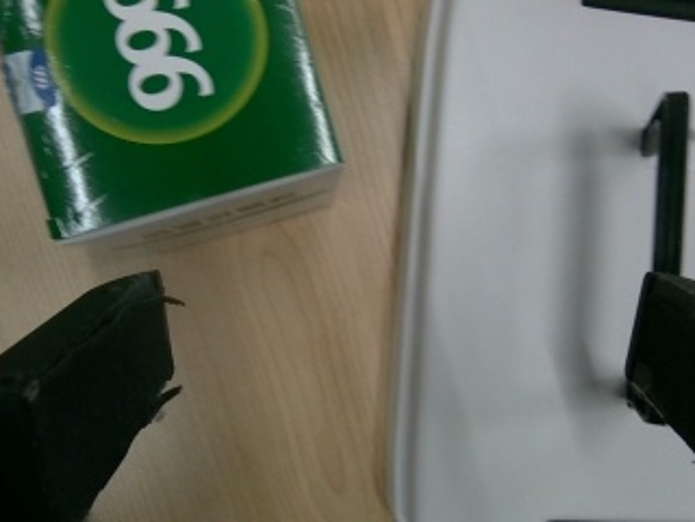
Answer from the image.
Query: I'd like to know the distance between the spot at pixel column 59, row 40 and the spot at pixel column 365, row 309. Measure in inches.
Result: About 5.3 in
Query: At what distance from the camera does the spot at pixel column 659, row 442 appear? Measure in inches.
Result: About 8.1 in
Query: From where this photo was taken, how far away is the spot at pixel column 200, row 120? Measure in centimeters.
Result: About 11.9 cm
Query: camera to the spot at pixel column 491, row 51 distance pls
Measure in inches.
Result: About 8.0 in
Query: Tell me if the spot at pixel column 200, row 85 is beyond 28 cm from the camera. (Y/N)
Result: N
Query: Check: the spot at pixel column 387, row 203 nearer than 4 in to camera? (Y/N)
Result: N
